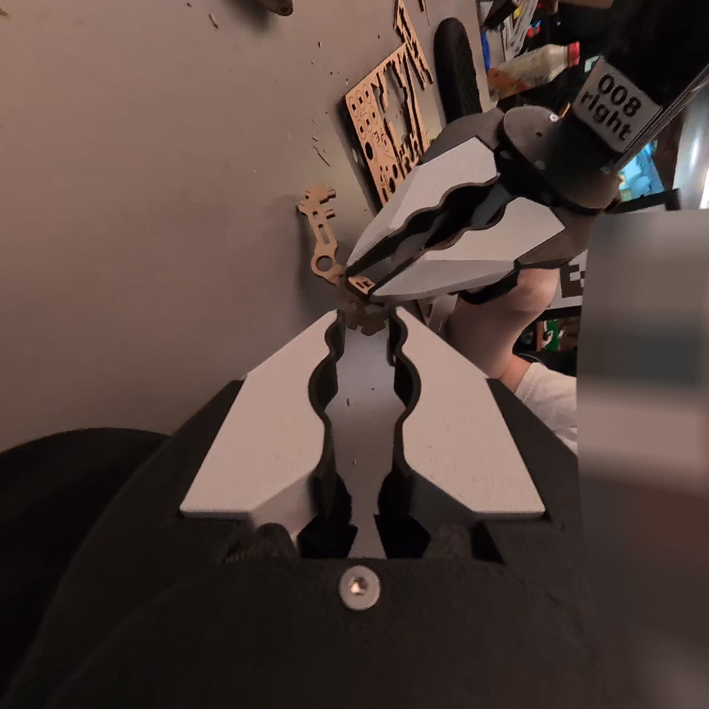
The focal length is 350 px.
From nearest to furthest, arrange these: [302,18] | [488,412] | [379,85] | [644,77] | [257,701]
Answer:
[257,701] < [488,412] < [644,77] < [302,18] < [379,85]

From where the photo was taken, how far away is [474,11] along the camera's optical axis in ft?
1.735

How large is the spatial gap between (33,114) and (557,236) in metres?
0.188

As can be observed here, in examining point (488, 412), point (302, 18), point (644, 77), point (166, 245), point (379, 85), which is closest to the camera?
point (488, 412)

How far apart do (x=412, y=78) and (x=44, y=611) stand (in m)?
0.383

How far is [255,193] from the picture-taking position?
0.144 m

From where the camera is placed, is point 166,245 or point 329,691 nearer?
point 329,691

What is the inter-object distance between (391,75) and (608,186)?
0.601ft

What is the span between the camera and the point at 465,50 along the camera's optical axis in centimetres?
39.2

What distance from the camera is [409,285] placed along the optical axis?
0.142 metres

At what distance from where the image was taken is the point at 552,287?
0.802 feet

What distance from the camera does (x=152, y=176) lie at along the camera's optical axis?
0.356 feet

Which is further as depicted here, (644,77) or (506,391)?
(644,77)

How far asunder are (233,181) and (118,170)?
0.042 metres

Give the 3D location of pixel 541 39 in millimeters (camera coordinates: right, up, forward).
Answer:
(886, 1493, 1571)

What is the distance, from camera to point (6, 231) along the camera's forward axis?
0.082 meters

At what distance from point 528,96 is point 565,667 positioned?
2.029 metres

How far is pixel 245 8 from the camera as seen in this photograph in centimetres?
14.0

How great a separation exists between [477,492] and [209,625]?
4.7cm

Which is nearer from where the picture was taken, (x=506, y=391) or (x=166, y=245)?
(x=506, y=391)

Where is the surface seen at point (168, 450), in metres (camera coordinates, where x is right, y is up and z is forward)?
(-0.040, -0.020, 0.079)

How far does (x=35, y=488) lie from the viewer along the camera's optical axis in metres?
0.075

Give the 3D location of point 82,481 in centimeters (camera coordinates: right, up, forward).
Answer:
(-5.9, -2.8, 8.1)
